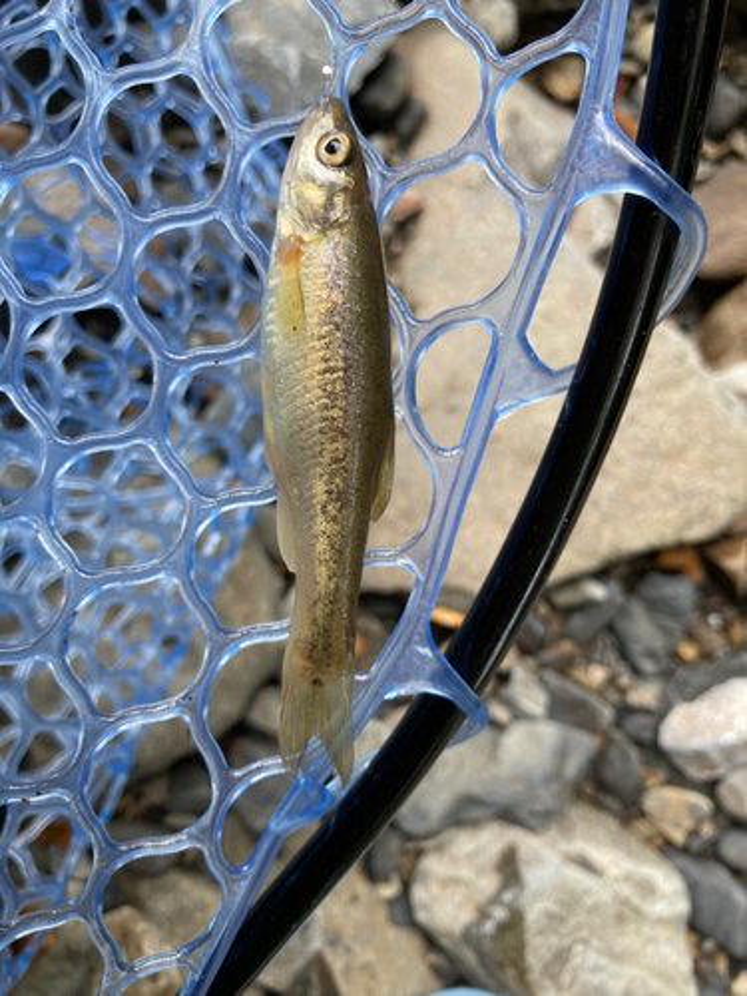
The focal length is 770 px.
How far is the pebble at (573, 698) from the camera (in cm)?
34.5
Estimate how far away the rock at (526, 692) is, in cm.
34.3
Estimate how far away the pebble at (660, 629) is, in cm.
34.8
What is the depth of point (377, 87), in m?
0.326
